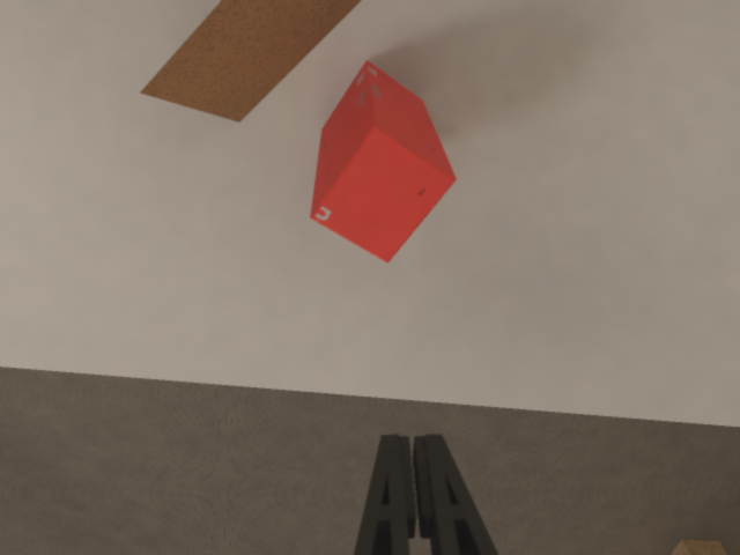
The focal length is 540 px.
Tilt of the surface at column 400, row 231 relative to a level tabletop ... 0 deg
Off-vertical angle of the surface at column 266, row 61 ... 34 deg
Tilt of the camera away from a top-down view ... 33 deg
